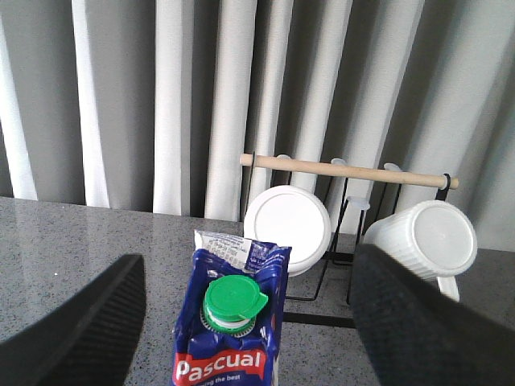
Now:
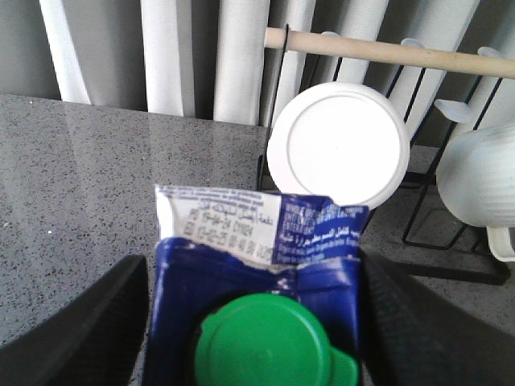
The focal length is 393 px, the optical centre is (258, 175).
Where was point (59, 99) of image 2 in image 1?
[84, 204]
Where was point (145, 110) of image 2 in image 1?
[151, 212]
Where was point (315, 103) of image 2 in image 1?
[271, 198]
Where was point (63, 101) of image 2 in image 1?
[88, 206]
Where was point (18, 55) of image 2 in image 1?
[58, 172]
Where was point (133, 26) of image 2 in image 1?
[147, 151]
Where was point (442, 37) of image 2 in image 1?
[363, 157]
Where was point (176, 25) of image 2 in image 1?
[180, 151]
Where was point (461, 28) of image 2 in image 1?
[375, 152]
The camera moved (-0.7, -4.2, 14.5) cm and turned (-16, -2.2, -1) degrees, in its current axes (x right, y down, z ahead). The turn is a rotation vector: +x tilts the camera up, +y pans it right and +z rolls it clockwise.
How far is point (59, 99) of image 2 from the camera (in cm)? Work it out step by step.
Match in image 1: (84, 204)
Lens distortion: small
With the camera's turn undone = (84, 204) rotated by (16, 2.2, 1) degrees = (99, 90)
Shift in x = 99 - 59 = 40 px
Pixels from centre = 99 - 258 = -159 px
Depth = (focal length * move right - pixels from centre * move ahead) / shift = (393 * (-0.7) - (-159) * 14.5) / 40 = (-275.1 - (-2305.5)) / 40 = 2030.4 / 40 = 50.8 cm
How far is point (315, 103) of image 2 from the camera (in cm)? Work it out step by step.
Match in image 1: (271, 198)
Lens distortion: small
With the camera's turn undone = (271, 198) rotated by (16, 2.2, 1) degrees = (287, 87)
Shift in x = 287 - 315 = -28 px
Pixels from centre = 287 - 258 = 29 px
Depth = (focal length * move right - pixels from centre * move ahead) / shift = (393 * (-0.7) - 29 * 14.5) / (-28) = (-275.1 - 420.5) / (-28) = -695.6 / (-28) = 24.8 cm
